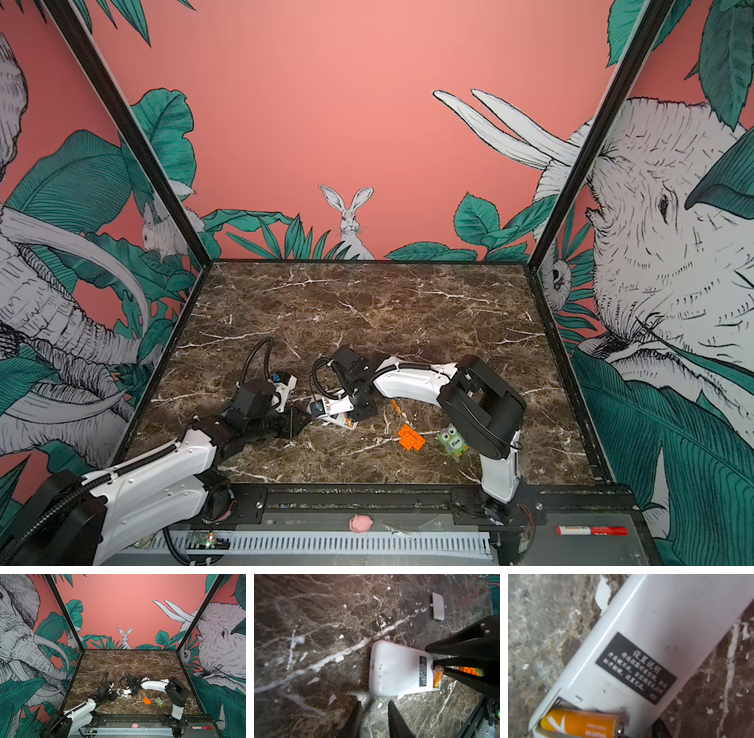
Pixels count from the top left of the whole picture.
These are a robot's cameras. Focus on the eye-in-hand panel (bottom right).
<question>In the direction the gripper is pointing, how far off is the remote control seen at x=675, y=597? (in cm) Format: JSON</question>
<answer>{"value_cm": 0.9}</answer>
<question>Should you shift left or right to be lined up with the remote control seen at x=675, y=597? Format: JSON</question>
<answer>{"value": "right"}</answer>
